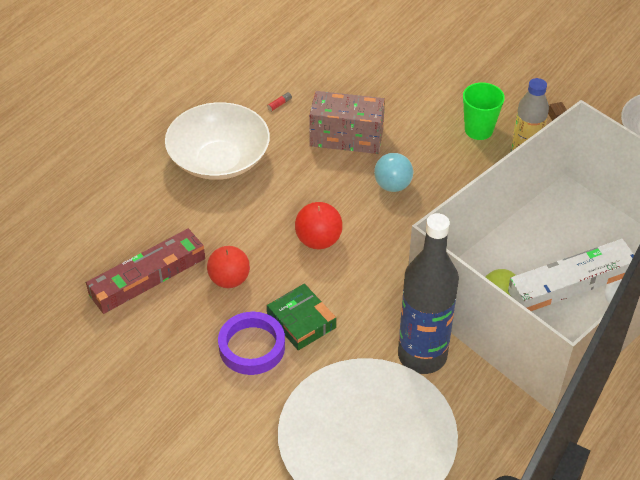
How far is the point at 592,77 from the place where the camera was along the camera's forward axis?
215.1 centimetres

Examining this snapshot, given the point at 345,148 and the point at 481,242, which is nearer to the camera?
the point at 481,242

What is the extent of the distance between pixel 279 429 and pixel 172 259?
1.148 ft

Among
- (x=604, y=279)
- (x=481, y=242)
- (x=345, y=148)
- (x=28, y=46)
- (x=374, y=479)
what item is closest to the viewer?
(x=374, y=479)

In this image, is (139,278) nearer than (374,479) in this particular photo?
No

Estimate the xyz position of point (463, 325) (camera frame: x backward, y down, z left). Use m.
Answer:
(-1.721, 0.129, -0.217)

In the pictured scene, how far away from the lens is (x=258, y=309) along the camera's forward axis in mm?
1791

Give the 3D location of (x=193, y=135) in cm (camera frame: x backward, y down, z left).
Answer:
(-202.7, -18.6, 22.5)

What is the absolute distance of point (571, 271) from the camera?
1712mm

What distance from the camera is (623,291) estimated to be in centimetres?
119.8

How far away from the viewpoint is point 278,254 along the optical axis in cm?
186.5

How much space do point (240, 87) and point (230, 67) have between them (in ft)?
0.200

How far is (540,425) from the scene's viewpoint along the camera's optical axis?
1652 mm

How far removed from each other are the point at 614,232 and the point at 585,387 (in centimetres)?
71.6

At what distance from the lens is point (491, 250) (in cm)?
186.6

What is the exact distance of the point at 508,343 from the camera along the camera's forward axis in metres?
1.653

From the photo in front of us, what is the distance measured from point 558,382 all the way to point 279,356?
413mm
